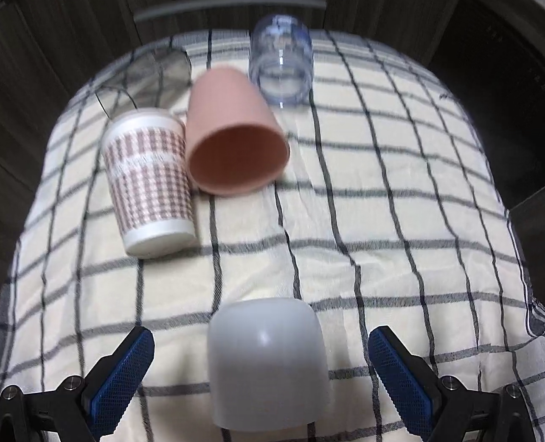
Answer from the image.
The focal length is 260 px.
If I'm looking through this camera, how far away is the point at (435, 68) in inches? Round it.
about 27 inches
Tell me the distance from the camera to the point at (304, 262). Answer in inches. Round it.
about 7 inches
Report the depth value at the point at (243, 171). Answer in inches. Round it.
about 8 inches
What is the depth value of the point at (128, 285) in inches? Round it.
about 7 inches
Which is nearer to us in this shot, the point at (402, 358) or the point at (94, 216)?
the point at (402, 358)
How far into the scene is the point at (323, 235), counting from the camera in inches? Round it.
about 8 inches
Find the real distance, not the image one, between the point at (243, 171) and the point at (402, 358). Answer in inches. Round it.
about 7 inches
